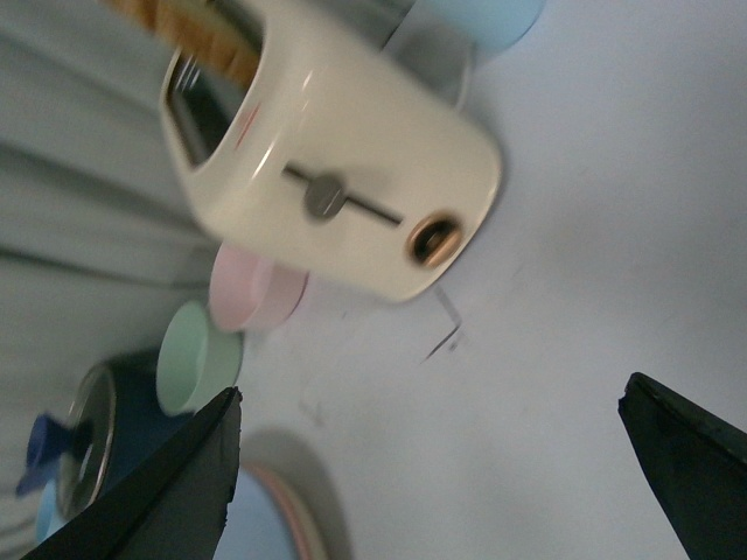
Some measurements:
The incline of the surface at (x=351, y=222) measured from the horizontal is 87 deg.
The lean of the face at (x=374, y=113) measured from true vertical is 2 deg.
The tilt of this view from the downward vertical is 49 deg.
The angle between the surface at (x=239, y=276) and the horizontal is 61 deg.
